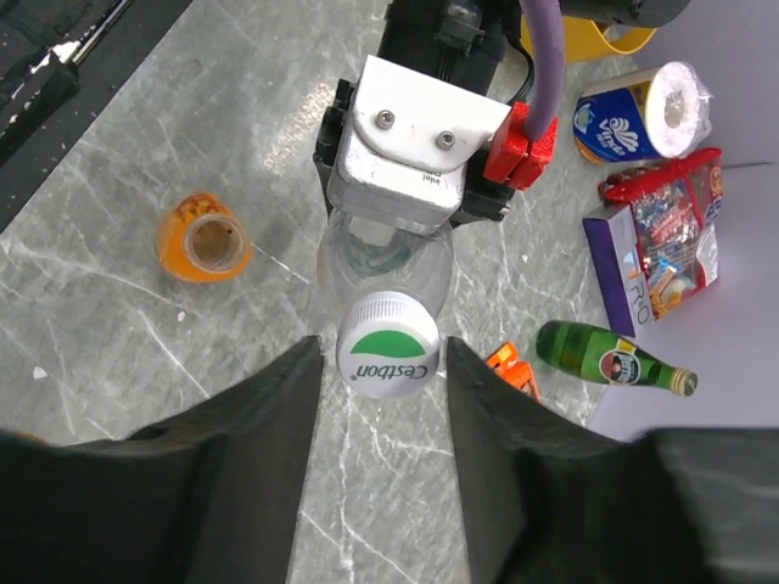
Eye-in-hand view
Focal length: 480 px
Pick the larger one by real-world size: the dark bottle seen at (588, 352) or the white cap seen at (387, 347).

dark bottle

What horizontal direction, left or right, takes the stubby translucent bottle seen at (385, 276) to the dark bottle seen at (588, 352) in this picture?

right

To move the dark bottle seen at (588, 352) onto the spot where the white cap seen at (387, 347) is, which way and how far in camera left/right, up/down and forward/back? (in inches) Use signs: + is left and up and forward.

8.9, 2.2, -16.5

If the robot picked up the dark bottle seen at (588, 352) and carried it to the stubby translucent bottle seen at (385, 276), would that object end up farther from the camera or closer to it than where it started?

closer

